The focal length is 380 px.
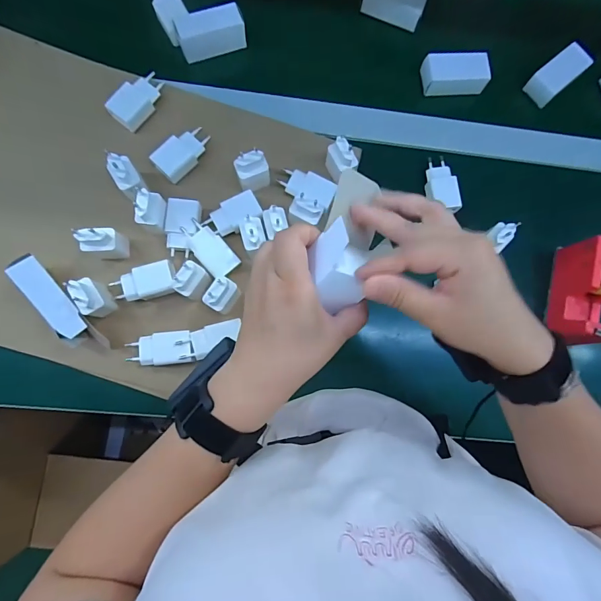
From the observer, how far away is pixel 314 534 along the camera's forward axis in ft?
0.599

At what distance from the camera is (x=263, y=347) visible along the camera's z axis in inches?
9.89

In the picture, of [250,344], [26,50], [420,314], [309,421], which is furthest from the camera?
[26,50]

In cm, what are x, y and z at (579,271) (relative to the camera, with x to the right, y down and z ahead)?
(36.1, -3.6, 47.1)

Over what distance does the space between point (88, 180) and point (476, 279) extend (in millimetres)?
624

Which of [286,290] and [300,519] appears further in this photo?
[286,290]

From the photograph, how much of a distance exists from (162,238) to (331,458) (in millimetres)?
360

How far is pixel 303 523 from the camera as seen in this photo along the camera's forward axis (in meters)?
0.189

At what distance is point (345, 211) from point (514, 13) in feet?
3.411

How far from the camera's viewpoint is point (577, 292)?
18.68 inches

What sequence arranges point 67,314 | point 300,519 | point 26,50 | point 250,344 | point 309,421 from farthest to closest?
point 26,50 → point 67,314 → point 309,421 → point 250,344 → point 300,519

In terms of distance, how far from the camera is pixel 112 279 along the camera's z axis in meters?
0.503

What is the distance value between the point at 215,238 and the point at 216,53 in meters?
0.280

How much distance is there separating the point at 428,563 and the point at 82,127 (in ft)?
2.300

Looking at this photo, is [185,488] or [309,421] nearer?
[185,488]

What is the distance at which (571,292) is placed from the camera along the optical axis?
0.480 metres

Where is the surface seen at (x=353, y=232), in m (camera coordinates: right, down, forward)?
(0.038, -0.047, 0.265)

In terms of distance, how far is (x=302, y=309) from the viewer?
9.55 inches

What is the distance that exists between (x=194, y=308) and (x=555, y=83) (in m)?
0.615

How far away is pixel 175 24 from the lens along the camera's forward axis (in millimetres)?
531

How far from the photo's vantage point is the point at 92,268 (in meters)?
0.501

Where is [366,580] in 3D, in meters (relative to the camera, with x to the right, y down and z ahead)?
(0.030, 0.125, 0.163)
